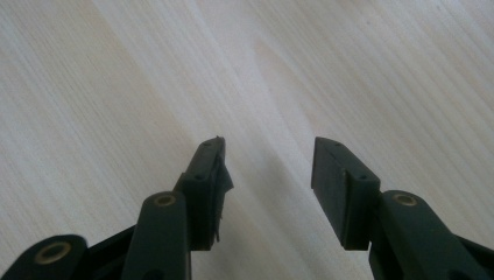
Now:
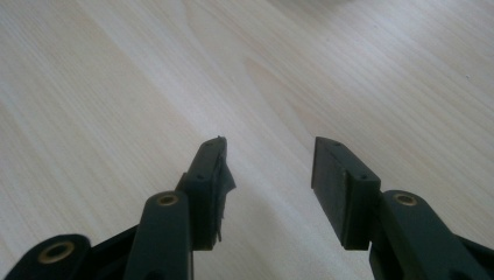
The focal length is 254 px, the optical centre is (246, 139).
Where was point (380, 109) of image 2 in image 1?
[414, 122]
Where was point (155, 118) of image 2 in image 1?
[144, 110]
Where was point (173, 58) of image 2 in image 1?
[169, 33]
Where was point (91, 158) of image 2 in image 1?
[71, 152]
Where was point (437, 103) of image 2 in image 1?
[487, 120]
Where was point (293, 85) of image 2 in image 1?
[312, 82]
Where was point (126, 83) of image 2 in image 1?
[111, 62]
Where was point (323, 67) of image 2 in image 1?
[354, 60]
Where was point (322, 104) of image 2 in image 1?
[344, 110]
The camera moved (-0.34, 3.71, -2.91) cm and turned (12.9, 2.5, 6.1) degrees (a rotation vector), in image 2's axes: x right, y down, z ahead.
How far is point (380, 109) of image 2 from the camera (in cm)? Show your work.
In image 1: (414, 122)
Lens distortion: small
Corrected for the turn = (414, 122) rotated by (-12.9, -2.5, -6.1) degrees = (399, 162)
Disparity in y = 162 - 109 = 53 px
Pixels from centre = 162 - 139 = 23 px
Depth = (focal length * move down - pixels from centre * move ahead) / disparity = (254 * 3.71 - 23 * (-2.91)) / 53 = (942.34 - (-66.93)) / 53 = 1009.27 / 53 = 19.0 cm
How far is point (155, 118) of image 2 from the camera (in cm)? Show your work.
In image 1: (144, 110)
Lens distortion: small
Corrected for the turn = (144, 110) rotated by (-12.9, -2.5, -6.1) degrees = (131, 179)
Disparity in y = 179 - 118 = 61 px
Pixels from centre = 179 - 139 = 40 px
Depth = (focal length * move down - pixels from centre * move ahead) / disparity = (254 * 3.71 - 40 * (-2.91)) / 61 = (942.34 - (-116.4)) / 61 = 1058.74 / 61 = 17.4 cm
